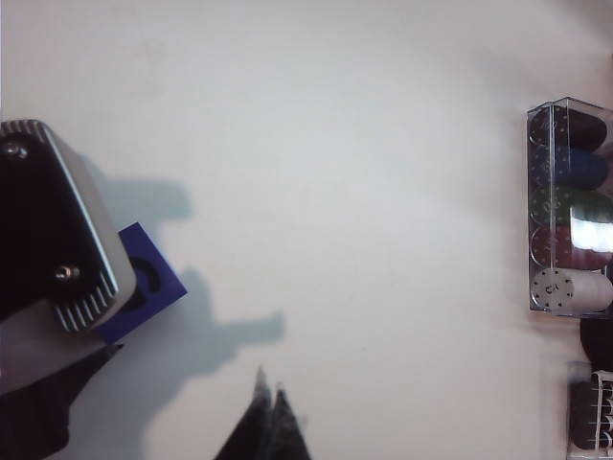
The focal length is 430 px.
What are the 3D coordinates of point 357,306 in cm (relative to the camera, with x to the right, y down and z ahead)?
(3.7, 6.4, 35.7)

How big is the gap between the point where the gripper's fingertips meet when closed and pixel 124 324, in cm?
17.5

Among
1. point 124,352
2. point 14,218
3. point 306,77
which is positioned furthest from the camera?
point 306,77

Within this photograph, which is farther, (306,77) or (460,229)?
(460,229)

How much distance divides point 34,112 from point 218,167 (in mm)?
120

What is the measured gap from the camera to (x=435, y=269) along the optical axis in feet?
1.283

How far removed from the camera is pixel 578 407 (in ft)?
1.409

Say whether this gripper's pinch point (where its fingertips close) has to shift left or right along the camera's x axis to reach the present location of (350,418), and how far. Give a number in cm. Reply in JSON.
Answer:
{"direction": "right", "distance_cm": 3.9}

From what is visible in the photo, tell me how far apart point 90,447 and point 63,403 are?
104 mm

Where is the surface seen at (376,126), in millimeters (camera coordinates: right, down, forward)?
(57, -90, 383)

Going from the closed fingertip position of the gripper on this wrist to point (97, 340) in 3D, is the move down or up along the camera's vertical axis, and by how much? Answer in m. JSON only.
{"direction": "down", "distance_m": 0.022}

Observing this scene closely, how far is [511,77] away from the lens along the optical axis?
45.6 cm

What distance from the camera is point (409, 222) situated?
38.6 centimetres

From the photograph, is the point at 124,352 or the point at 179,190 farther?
the point at 179,190

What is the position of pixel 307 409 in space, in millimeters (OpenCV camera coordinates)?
(-3, 137, 331)

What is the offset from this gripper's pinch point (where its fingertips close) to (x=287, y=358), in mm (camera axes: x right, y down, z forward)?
(-9, 61, 233)

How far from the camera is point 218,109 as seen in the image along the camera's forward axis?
12.93 inches

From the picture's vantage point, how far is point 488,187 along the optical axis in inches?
16.79

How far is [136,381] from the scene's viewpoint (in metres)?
0.287

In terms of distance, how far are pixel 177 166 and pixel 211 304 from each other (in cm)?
10.1

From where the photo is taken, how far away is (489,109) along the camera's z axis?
43.8 cm

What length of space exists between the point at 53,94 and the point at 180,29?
0.101m

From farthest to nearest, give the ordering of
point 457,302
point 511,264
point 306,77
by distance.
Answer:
1. point 511,264
2. point 457,302
3. point 306,77

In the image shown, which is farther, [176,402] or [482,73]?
[482,73]

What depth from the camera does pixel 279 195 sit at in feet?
1.116

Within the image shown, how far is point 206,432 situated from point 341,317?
0.420ft
